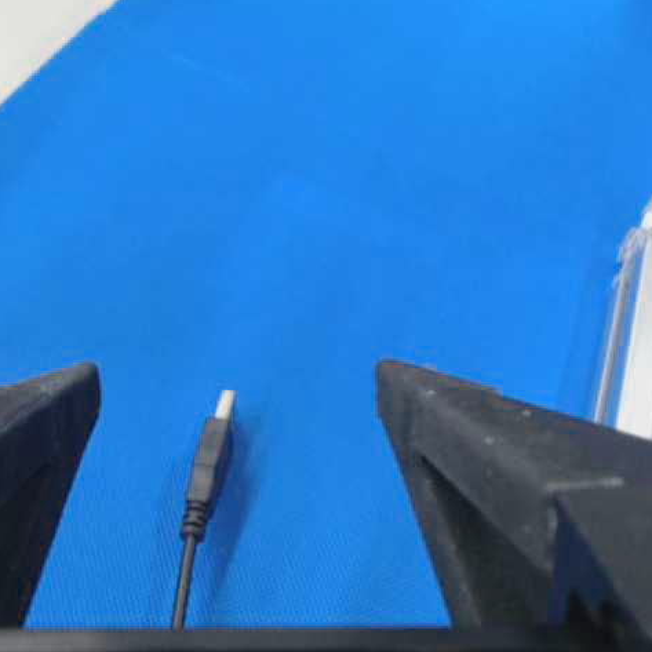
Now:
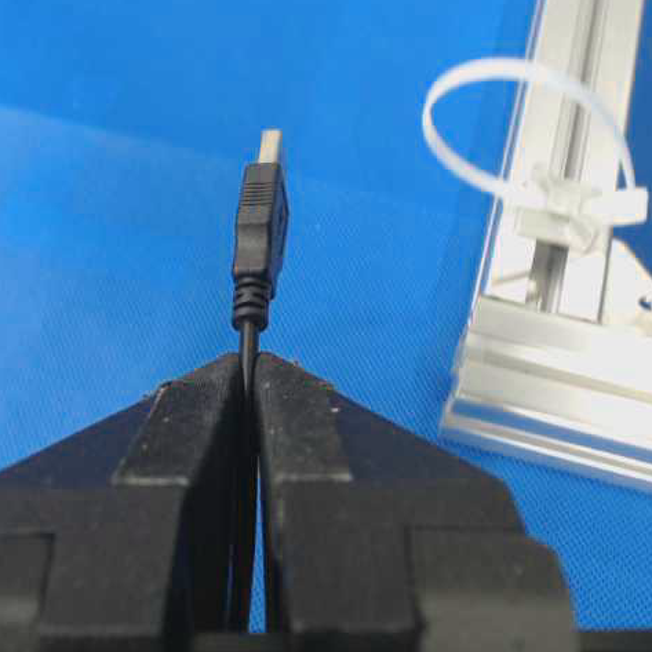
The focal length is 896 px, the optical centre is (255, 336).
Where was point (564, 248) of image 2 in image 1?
out of view
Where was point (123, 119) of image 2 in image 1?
out of view
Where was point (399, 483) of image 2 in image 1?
on the gripper
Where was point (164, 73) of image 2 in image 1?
out of view
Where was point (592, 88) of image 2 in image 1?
out of view
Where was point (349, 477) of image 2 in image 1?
on the gripper
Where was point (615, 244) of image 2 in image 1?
out of view
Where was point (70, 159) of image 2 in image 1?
out of view
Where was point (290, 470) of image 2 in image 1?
on the gripper
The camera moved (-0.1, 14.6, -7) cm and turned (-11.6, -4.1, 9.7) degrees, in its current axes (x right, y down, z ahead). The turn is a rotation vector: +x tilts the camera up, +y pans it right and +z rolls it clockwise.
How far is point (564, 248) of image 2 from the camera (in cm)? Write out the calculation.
In image 1: out of view, so can't triangulate
Depth by eye ≈ 23.2 cm
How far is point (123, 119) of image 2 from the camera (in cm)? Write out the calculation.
In image 1: out of view, so can't triangulate
Depth by eye ≈ 29.4 cm
